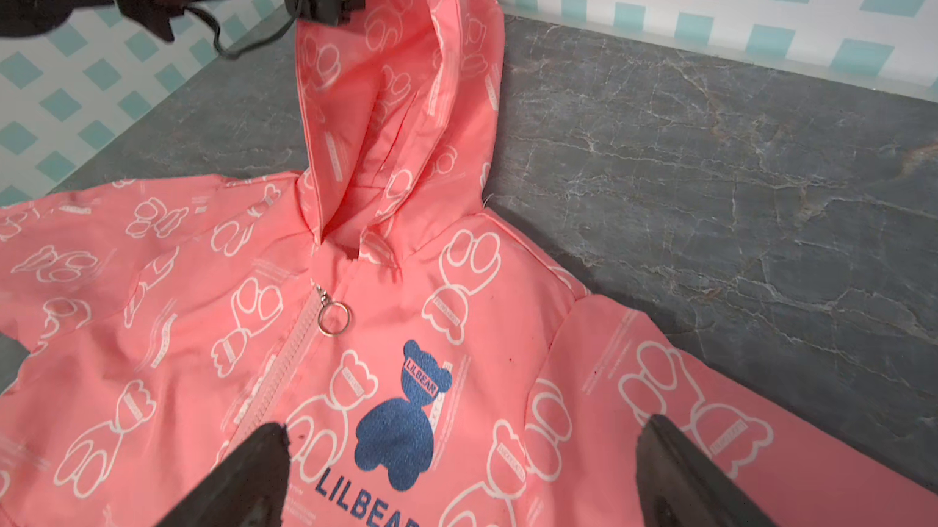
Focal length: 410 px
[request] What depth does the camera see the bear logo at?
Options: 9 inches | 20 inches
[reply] 9 inches
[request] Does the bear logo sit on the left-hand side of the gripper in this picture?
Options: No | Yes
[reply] Yes
